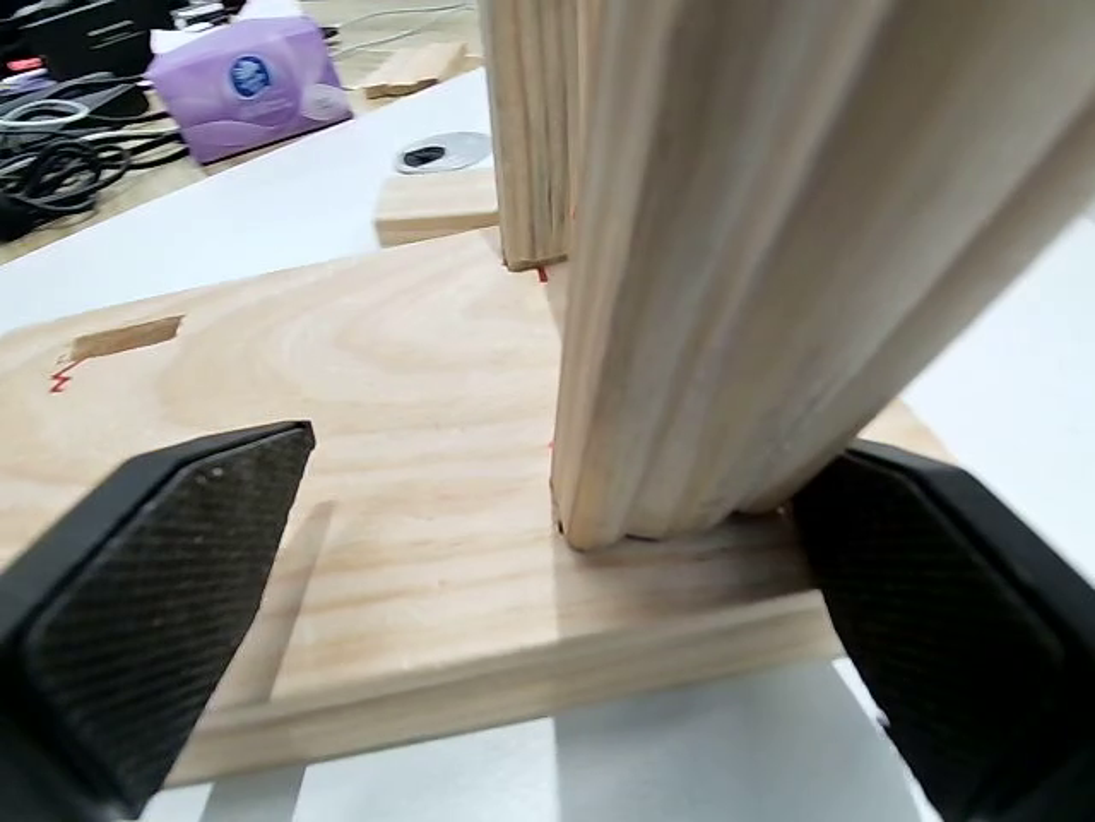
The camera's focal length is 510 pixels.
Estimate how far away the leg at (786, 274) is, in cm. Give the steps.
Real size ≈ 4.6 cm
Edges: (568, 274), (1020, 274)
Size in the image = 1020 - 568 = 452 px
Distance from the camera = focal length · real size / size in the image = 510 · 4.6 / 452 = 5.2 cm
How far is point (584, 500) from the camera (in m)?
0.08
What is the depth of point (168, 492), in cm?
6.2
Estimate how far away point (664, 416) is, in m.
0.07
